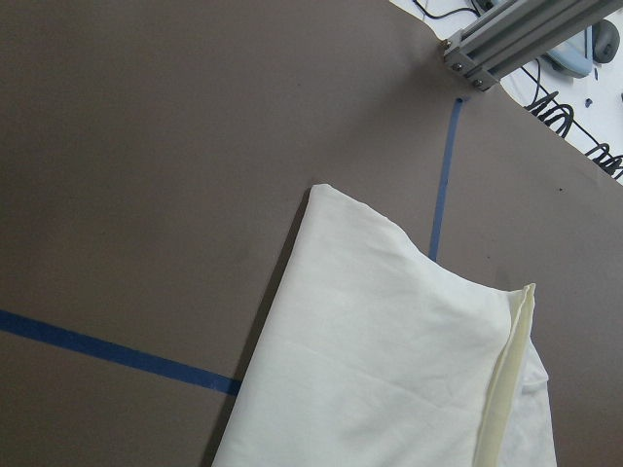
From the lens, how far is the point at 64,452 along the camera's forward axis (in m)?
0.244

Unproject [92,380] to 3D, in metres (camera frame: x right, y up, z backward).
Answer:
(-0.125, -0.083, -0.258)

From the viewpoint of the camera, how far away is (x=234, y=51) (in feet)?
1.175

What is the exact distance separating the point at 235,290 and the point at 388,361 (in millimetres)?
141

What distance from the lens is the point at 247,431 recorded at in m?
0.294

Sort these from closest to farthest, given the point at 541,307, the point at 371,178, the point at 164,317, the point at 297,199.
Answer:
1. the point at 164,317
2. the point at 297,199
3. the point at 371,178
4. the point at 541,307

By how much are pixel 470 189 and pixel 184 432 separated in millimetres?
352

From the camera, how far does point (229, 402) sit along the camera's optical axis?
29.5 cm

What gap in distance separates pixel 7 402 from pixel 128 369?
6.1 cm

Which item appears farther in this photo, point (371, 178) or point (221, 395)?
point (371, 178)

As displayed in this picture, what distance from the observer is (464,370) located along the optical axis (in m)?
0.403

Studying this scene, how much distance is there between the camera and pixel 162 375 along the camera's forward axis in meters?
0.277

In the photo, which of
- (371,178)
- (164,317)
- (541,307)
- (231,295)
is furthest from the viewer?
(541,307)

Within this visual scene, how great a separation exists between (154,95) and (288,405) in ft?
0.768

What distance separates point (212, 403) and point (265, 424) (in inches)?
1.52

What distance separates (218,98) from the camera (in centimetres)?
34.2

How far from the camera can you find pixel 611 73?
960mm

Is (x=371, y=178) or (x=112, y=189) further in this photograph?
(x=371, y=178)

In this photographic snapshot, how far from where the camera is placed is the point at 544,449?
1.409 ft

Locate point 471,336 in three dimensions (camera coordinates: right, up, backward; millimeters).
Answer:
(148, -93, -419)

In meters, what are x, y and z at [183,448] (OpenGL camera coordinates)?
(-0.078, -0.129, -0.274)

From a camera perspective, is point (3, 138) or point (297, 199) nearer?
point (3, 138)

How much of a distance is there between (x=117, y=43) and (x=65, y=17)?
3.4 cm
